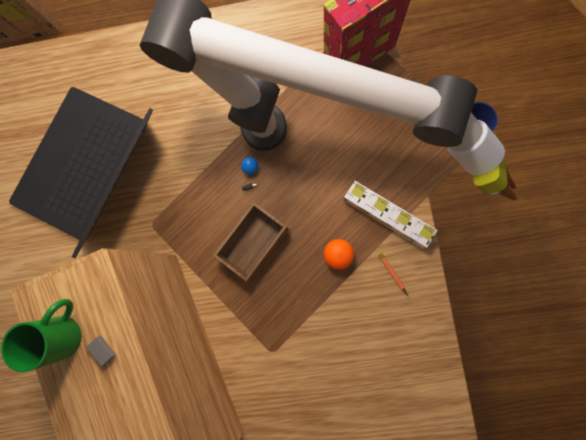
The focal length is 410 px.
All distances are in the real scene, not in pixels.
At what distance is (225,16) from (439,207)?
3.805 feet

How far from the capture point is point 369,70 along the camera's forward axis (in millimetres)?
630

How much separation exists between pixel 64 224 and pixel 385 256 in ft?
2.459

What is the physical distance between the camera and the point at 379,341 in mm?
882

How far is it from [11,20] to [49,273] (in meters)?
1.776

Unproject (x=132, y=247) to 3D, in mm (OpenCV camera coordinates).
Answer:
(-377, 63, 949)

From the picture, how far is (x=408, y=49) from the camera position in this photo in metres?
1.814

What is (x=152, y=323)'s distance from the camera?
68.2 cm

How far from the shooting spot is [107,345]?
0.614 metres

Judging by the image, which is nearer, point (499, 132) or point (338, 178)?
point (338, 178)

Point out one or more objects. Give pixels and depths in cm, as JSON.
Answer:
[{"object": "box", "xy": [390, 214], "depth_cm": 87.3}, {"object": "pen", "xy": [393, 273], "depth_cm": 88.6}, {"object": "block", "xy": [101, 350], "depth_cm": 60.5}, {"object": "bin", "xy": [251, 242], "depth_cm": 92.6}]

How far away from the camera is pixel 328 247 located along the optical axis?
2.840 ft

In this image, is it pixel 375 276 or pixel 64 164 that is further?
pixel 64 164

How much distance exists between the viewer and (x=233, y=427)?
830mm

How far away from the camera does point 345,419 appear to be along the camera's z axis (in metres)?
0.868

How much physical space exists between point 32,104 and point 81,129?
15.9 cm

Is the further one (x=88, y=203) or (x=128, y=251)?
(x=88, y=203)

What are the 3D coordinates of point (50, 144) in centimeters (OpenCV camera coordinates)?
(-58.8, -18.3, 98.3)
